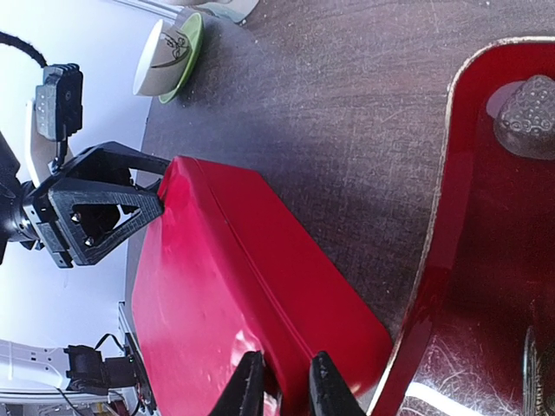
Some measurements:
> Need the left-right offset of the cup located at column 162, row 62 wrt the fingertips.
left 0.155 m
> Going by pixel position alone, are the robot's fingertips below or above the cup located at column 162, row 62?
below
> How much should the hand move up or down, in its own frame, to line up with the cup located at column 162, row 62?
up 0.125 m
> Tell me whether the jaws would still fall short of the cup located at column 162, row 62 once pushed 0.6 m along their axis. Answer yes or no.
no
